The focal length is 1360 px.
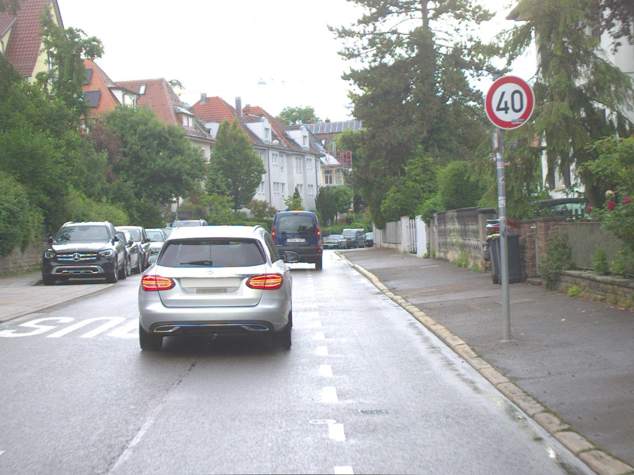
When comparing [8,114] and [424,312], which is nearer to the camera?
[424,312]

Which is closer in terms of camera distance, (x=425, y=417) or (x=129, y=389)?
(x=425, y=417)

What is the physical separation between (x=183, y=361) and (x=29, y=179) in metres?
29.9

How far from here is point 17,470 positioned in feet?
26.7

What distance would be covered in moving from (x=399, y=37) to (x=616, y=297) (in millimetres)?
43647

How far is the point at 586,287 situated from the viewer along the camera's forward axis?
20.3 meters

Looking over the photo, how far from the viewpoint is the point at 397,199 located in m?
59.9

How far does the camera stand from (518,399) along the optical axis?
434 inches

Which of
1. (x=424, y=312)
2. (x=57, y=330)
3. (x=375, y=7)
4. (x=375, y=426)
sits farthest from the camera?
(x=375, y=7)

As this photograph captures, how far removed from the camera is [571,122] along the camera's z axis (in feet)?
78.3

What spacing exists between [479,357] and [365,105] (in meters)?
52.6

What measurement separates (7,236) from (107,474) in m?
30.5

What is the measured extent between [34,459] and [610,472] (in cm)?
353

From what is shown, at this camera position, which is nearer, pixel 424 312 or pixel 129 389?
pixel 129 389

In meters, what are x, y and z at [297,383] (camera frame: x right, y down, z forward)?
(-0.18, 1.33, 12.37)

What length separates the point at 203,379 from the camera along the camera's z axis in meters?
12.9

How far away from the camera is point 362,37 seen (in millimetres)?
64124

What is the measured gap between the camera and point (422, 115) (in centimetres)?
6869

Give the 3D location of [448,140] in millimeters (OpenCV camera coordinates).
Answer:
(6189, -4543, 63920)

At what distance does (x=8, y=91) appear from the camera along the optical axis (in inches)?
1656

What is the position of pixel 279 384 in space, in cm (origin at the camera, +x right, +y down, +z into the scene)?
(-34, 132, 1232)

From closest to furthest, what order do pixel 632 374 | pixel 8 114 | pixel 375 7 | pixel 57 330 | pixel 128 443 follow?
1. pixel 128 443
2. pixel 632 374
3. pixel 57 330
4. pixel 8 114
5. pixel 375 7

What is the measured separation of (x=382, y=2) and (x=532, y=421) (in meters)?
53.9
